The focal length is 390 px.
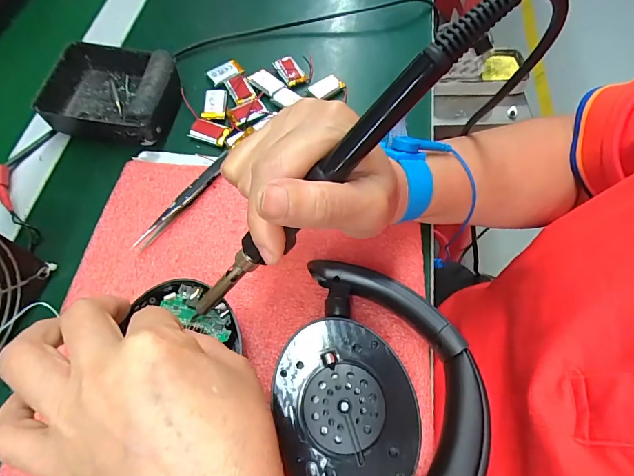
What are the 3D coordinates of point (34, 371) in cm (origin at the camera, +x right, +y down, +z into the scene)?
(-11.0, 5.2, 15.0)

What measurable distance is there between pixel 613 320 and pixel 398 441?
0.117 m

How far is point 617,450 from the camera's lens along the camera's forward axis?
6.25 inches

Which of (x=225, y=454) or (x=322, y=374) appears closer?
(x=225, y=454)

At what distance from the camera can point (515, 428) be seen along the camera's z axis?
0.744ft

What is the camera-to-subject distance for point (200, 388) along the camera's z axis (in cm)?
14.4

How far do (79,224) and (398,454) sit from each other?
266mm

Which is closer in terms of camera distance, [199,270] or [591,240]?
[591,240]

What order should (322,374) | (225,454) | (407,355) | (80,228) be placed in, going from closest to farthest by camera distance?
(225,454) → (322,374) → (407,355) → (80,228)

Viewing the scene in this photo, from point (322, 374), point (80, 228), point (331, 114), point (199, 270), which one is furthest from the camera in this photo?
point (80, 228)

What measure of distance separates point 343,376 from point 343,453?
0.035 metres

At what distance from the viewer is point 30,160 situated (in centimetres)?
31.3

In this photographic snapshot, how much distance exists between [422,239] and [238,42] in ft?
0.892

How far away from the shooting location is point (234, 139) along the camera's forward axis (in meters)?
0.312

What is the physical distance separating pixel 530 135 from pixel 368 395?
0.215 meters

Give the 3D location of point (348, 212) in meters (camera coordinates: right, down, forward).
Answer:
(0.013, -0.011, 0.164)

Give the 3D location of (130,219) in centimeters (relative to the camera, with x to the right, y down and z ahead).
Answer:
(-13.4, -1.3, 27.7)

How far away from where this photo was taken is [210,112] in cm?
32.8

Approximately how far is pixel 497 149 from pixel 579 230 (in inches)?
2.98

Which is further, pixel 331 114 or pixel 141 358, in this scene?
pixel 331 114

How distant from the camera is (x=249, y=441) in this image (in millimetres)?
141

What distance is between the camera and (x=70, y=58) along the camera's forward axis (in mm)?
331

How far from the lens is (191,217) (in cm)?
27.9
